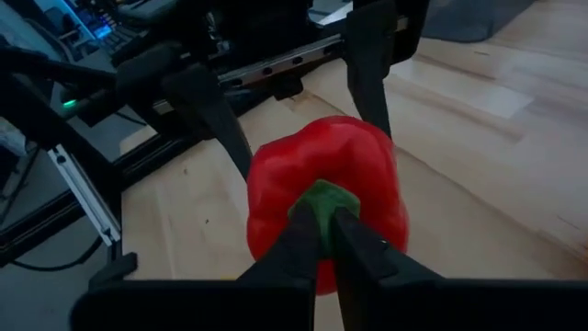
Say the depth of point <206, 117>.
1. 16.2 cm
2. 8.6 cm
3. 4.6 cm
1. 16.2 cm
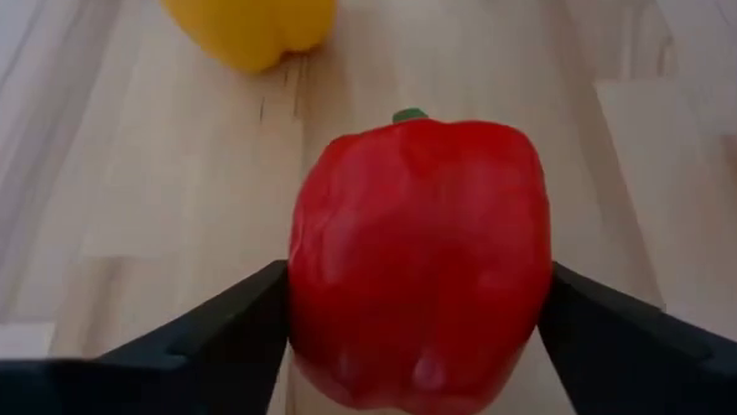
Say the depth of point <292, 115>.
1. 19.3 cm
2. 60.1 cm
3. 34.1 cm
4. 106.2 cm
1. 19.3 cm
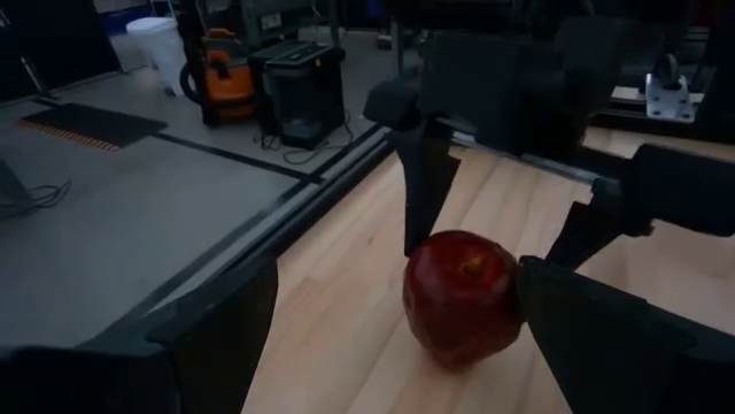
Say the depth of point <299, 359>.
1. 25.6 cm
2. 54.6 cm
1. 25.6 cm
